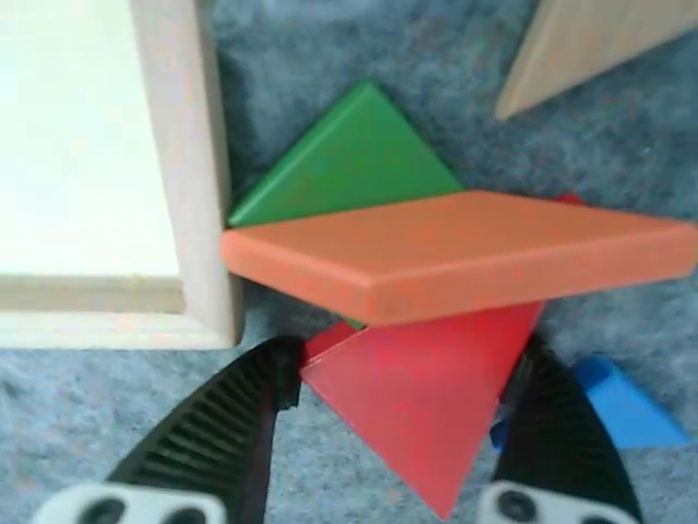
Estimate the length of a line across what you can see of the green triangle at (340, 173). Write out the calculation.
True size: about 1.8 cm
Edges: (329, 108), (347, 210)
Size in pixels = sqrt((347 - 329)^2 + (210 - 108)^2) = 104 px
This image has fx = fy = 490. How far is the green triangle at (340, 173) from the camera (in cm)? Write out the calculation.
Depth = focal length * true size / size in pixels = 490 * 1.8 / 104 = 8.5 cm
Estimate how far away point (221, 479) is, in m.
0.079
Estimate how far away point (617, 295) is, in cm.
10.4
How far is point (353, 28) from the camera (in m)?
0.079
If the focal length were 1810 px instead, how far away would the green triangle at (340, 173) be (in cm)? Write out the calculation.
Depth = focal length * true size / size in pixels = 1810 * 1.8 / 104 = 31.3 cm
